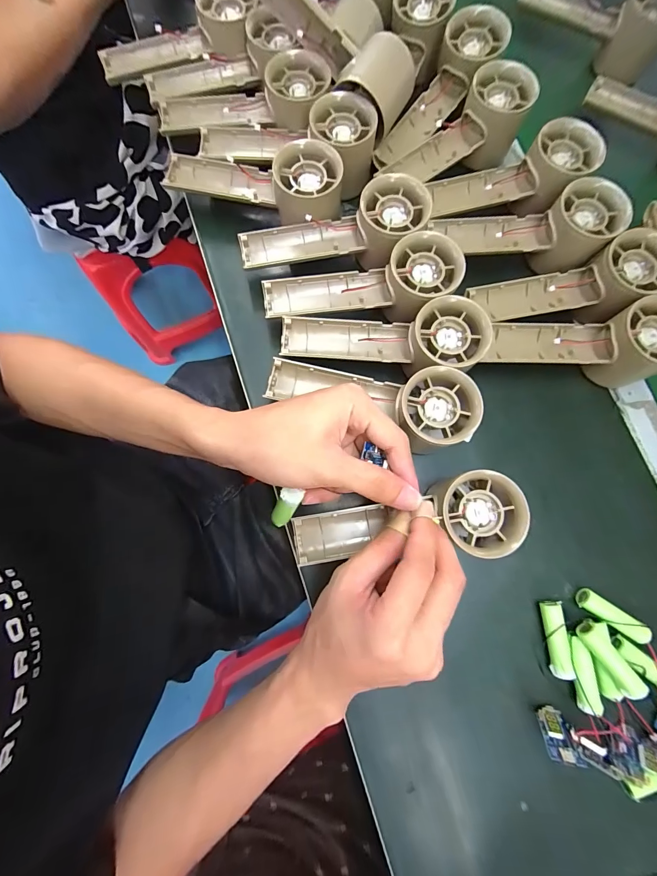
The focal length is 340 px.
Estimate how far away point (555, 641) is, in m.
0.25
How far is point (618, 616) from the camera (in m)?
0.26
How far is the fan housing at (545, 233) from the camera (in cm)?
29.2
